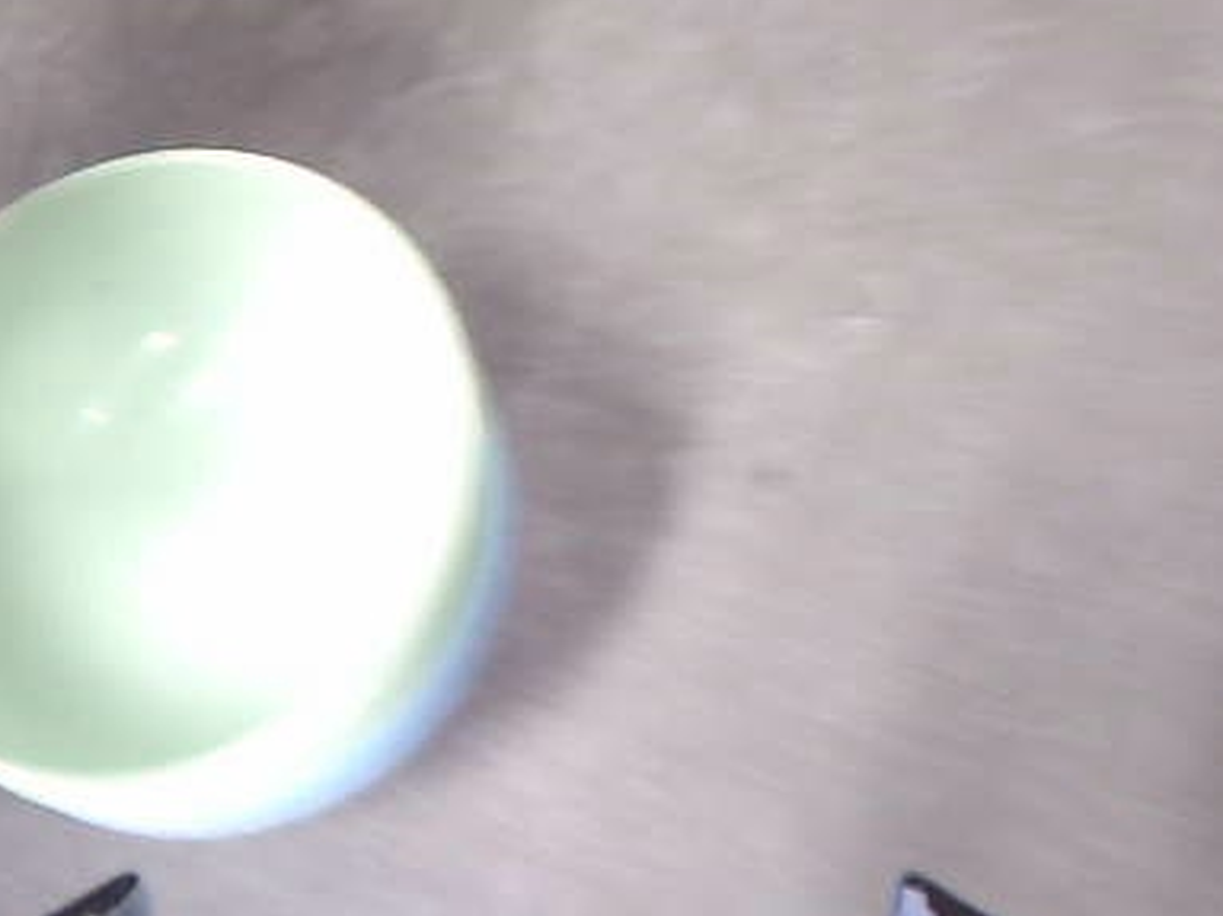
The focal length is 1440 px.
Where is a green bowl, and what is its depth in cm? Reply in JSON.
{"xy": [167, 464], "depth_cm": 36.2}
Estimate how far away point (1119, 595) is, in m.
0.342
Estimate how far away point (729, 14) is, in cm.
40.5
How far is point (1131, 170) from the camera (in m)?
0.374
